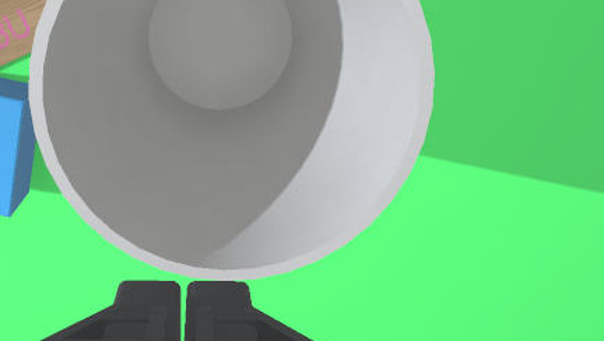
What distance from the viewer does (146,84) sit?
210 mm

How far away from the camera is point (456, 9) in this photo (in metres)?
0.25

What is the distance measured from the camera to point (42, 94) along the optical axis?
0.12 meters

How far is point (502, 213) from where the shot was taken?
0.28 m

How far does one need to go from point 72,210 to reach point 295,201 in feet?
0.43

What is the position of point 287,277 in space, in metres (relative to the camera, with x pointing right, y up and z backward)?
(-0.007, -0.049, -0.276)

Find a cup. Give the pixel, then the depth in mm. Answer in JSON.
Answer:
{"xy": [231, 80], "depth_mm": 235}

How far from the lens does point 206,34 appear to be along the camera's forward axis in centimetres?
22.8

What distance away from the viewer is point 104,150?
15.4 cm

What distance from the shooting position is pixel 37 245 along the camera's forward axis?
0.25 metres

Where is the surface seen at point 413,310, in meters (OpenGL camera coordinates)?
(0.051, -0.066, -0.292)

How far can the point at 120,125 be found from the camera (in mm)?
172
